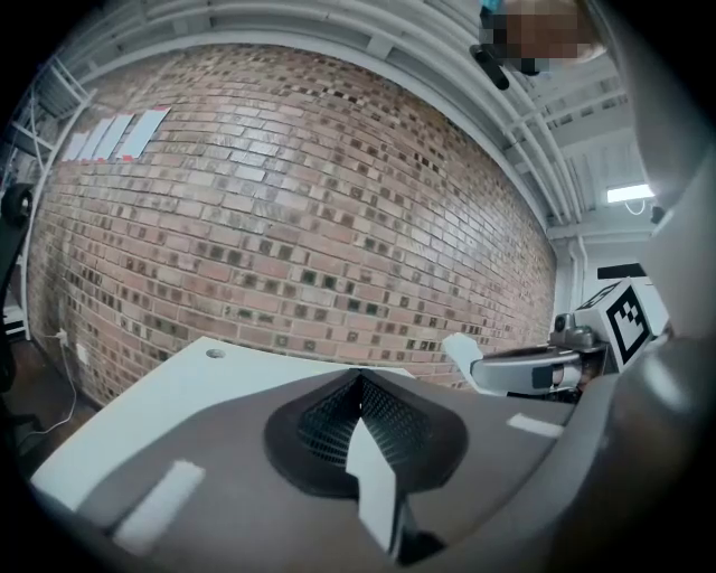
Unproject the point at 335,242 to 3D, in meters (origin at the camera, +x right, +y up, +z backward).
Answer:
(-0.078, 0.152, -0.586)

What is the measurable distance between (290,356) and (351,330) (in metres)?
0.240

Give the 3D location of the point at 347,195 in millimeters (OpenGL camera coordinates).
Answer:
(-37, 340, -593)

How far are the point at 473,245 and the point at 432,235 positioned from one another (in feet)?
1.113

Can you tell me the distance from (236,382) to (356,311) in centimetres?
43.6

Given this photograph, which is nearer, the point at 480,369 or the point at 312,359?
the point at 480,369

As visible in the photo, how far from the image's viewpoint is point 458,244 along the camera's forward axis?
0.797 metres

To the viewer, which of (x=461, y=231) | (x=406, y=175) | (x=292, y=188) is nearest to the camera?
(x=292, y=188)

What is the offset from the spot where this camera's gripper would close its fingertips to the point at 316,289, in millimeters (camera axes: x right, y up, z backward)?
(-149, 39, -460)

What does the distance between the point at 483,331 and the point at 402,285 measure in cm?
73.0

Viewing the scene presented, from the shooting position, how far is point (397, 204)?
66.6 cm

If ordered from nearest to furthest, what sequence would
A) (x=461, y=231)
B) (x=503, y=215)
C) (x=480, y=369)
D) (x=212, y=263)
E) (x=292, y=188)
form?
(x=480, y=369), (x=212, y=263), (x=292, y=188), (x=461, y=231), (x=503, y=215)

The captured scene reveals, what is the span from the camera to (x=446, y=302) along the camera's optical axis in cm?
77.8

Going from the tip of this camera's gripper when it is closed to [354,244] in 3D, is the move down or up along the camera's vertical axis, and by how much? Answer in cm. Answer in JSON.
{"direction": "up", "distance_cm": 20.3}

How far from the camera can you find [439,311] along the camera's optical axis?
76.2cm

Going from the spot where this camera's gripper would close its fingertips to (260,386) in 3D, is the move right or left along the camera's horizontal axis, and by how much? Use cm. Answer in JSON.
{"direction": "left", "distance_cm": 24.0}

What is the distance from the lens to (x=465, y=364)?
0.140 meters

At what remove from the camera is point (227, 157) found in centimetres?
43.5

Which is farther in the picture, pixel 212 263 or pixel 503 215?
pixel 503 215

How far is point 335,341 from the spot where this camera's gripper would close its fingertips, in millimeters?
522

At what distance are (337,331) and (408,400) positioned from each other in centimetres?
55.9

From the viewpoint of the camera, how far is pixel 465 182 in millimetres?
830

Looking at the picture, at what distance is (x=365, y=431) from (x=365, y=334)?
36.9 centimetres

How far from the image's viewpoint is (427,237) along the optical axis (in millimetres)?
725

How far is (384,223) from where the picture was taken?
648 millimetres

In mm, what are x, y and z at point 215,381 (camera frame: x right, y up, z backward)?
(-321, -218, -284)

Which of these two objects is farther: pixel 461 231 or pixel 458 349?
pixel 461 231
